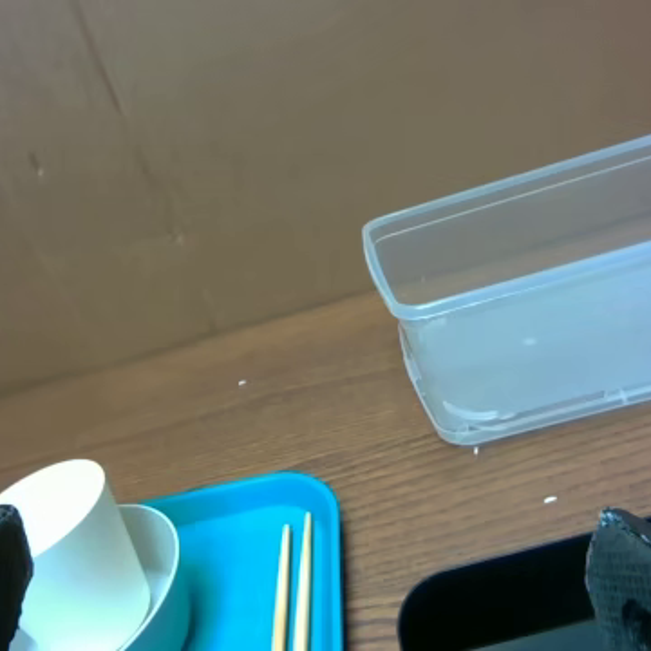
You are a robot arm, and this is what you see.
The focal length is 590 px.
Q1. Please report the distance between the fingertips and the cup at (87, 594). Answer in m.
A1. I estimate 0.232 m.

